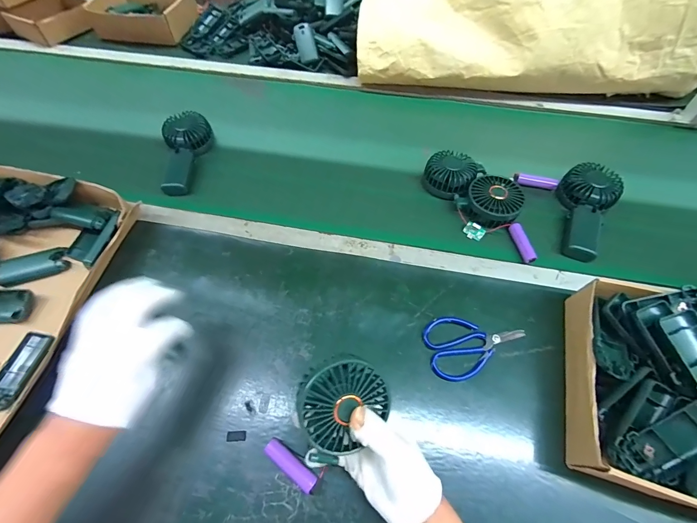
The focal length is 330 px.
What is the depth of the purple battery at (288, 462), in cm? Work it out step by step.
Edge pixels: (268, 442), (314, 487)
True size ~ 7.2 cm
Size in the image = sqrt((314 - 268)**2 + (487 - 442)**2) = 64 px
Distance = focal length * true size / size in the image = 330 * 7.2 / 64 = 37.1 cm
